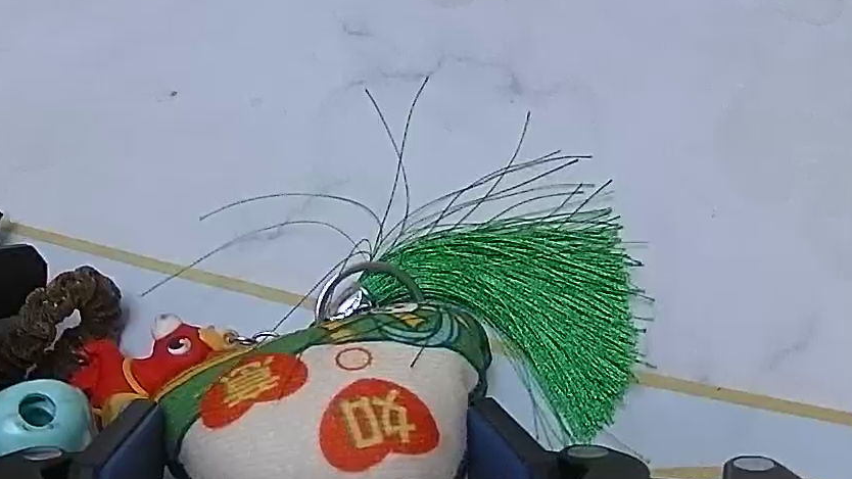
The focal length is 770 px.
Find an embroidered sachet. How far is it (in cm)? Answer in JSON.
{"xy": [330, 441], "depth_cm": 12.5}
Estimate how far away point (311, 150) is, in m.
0.24
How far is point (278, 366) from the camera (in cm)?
13.7
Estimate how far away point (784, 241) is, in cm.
19.6
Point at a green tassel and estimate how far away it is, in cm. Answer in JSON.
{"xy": [524, 298], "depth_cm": 19.7}
